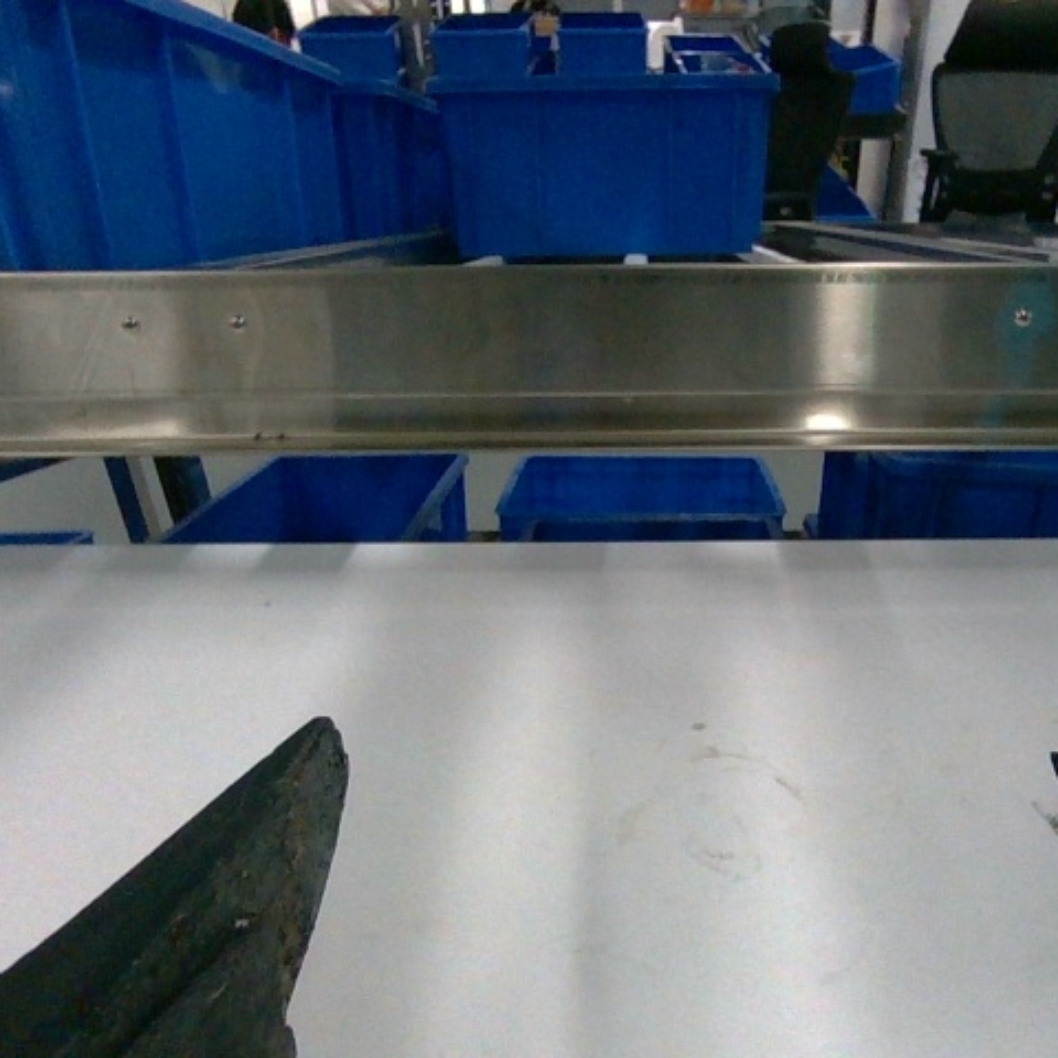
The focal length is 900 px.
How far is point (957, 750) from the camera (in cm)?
40.8
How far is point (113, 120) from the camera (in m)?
0.50
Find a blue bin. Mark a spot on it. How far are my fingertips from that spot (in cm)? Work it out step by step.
Where the fingertips would meet: at (721, 749), depth: about 10.0 cm
Blue bin: at (305, 497), depth: about 156.6 cm
Forward = object depth - fingertip depth = 156.6 - 10.0 = 146.6 cm
Right of the fingertips: about -60.2 cm
Down from the fingertips: about -11.2 cm
Total distance = sqrt(forward^2 + right^2 + down^2) = sqrt(146.6^2 + (-60.2)^2 + (-11.2)^2) = 158.9 cm
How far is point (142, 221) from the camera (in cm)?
52.5
